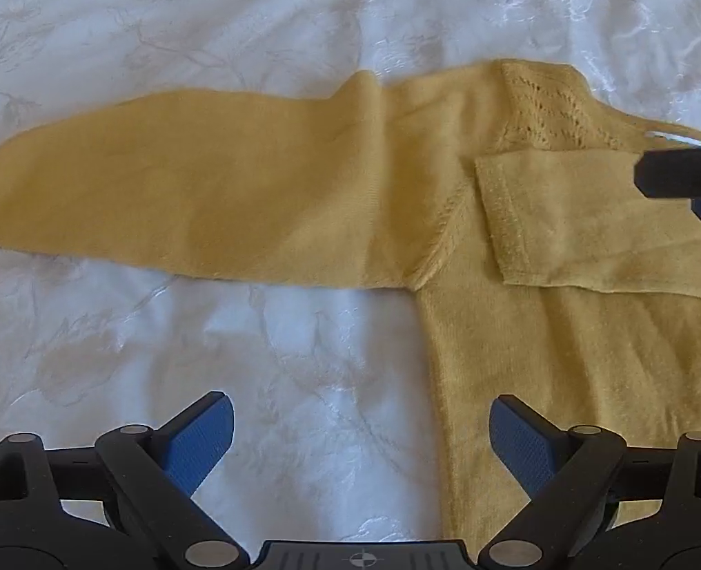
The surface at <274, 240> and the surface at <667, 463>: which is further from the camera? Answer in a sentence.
The surface at <274, 240> is the more distant one.
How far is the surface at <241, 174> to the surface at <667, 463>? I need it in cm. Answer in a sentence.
I get 26.6 cm.
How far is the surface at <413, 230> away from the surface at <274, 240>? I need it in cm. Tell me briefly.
~7.7 cm
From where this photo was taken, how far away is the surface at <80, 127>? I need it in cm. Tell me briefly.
Maybe 30.3 cm.
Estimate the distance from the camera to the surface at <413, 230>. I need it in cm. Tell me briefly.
28.4 cm.
